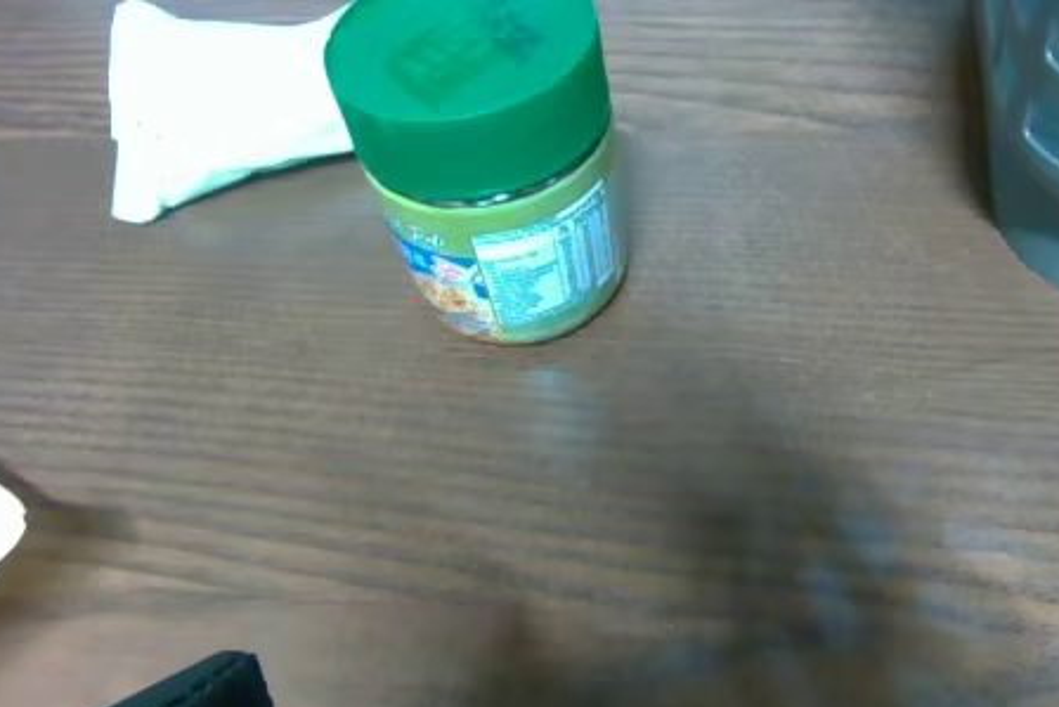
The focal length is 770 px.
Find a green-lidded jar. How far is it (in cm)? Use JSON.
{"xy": [469, 79], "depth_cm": 17.5}
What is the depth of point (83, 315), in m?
0.255
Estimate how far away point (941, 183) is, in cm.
26.0
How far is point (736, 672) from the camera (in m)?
0.182
